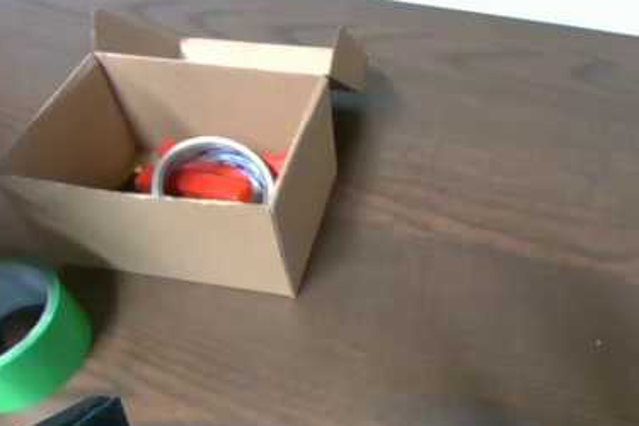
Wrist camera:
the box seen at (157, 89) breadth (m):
0.215
